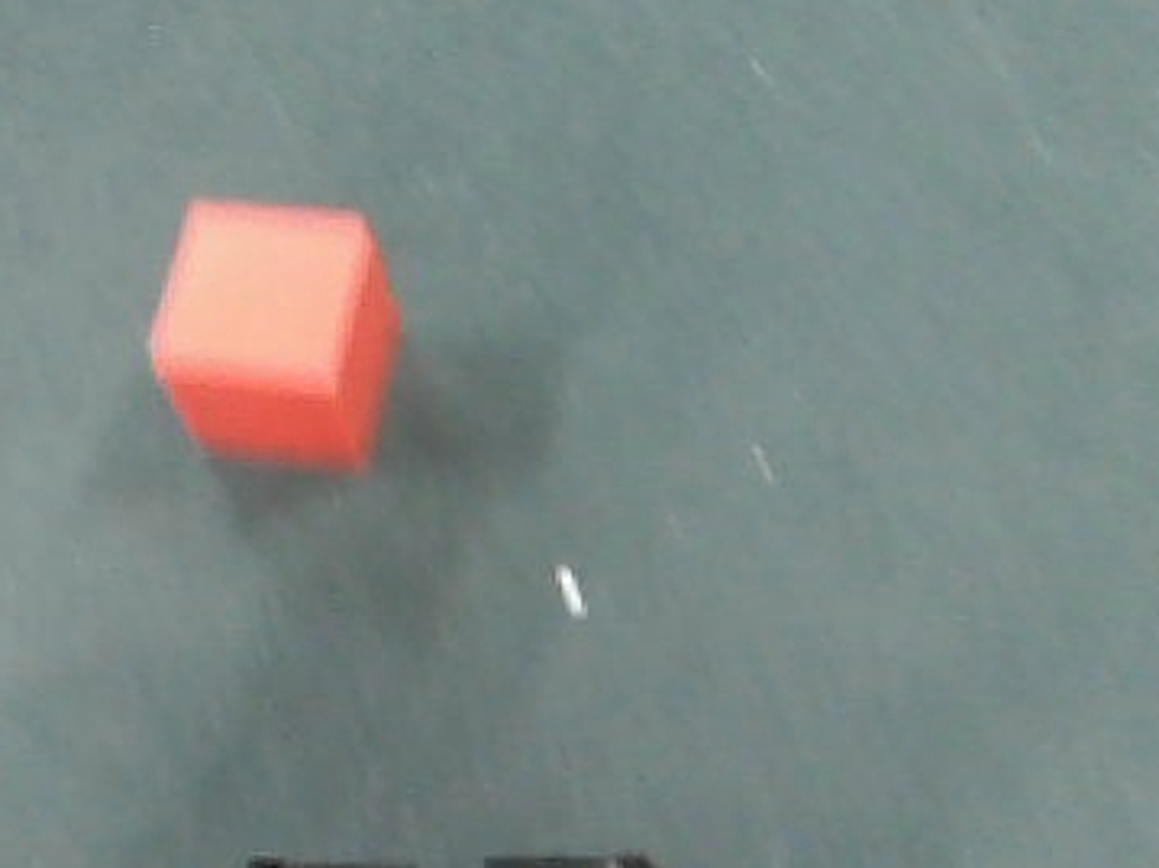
teleop here, will the magnetic block at column 279, row 330 fit between the pads at 3 inches open? Yes.
The magnetic block at column 279, row 330 — depth? 11.3 inches.
